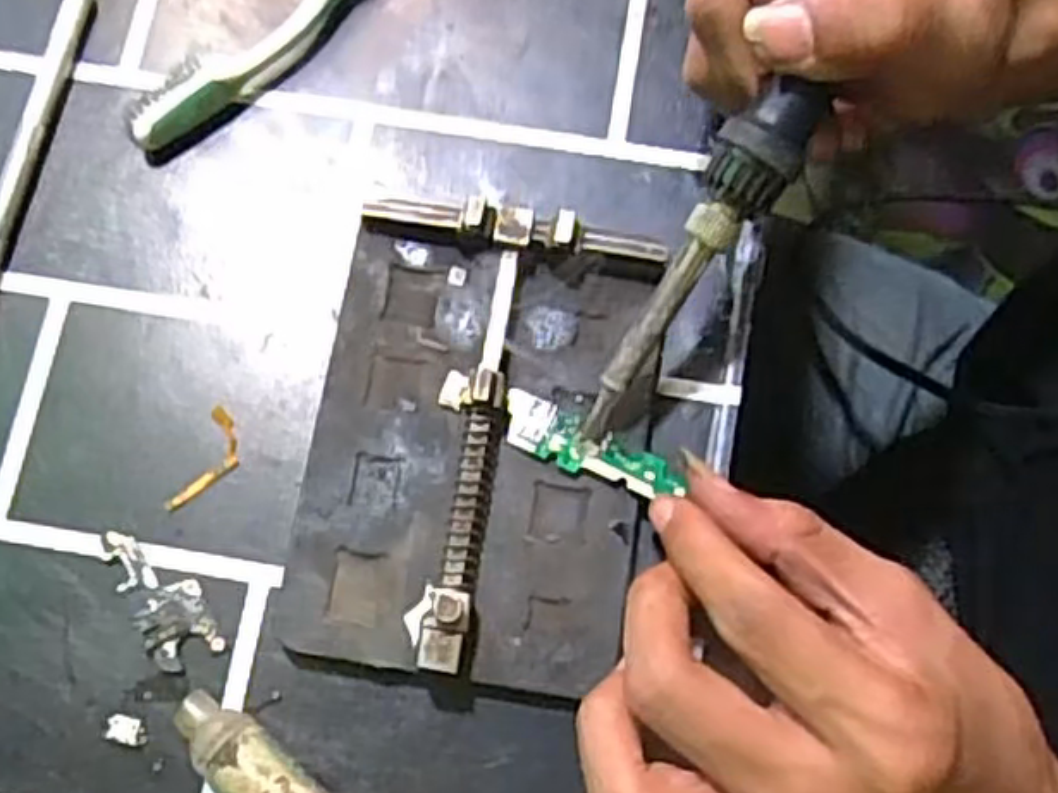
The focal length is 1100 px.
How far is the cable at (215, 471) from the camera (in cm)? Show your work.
Edge pixels: (224, 406), (171, 512)
Real size ~ 3.2 cm
Size in pixels = sqrt((224 - 171)**2 + (512 - 406)**2) = 119 px
Distance = focal length * real size / size in pixels = 1100 * 3.2 / 119 = 29.6 cm
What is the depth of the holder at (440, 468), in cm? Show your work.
Edge pixels: (535, 208), (434, 681)
Real size ~ 12.7 cm
Size in pixels = sqrt((535 - 434)**2 + (681 - 208)**2) = 484 px
Distance = focal length * real size / size in pixels = 1100 * 12.7 / 484 = 28.9 cm
